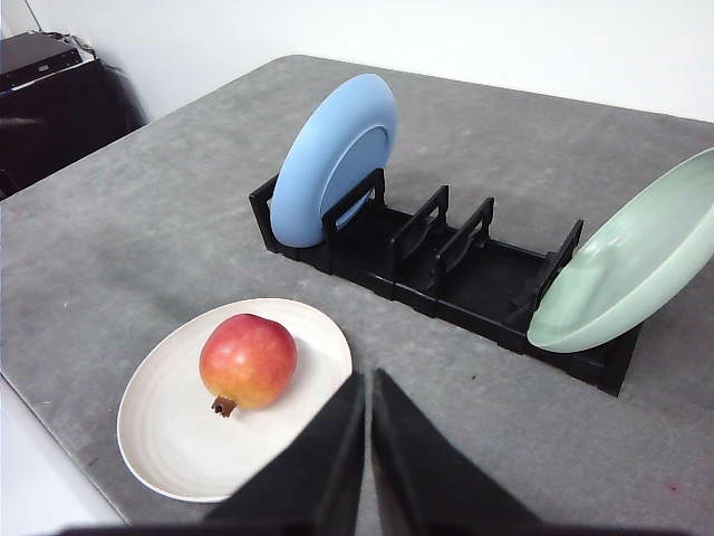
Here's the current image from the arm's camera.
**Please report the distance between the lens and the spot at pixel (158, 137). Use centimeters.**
87.9 centimeters.

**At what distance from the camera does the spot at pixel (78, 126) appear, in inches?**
63.3 inches.

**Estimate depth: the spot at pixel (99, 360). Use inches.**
20.1 inches.

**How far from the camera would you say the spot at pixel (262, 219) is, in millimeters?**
575 millimeters.

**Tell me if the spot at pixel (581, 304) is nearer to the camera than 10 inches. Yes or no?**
No.

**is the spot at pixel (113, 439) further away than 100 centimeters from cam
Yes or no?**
No.

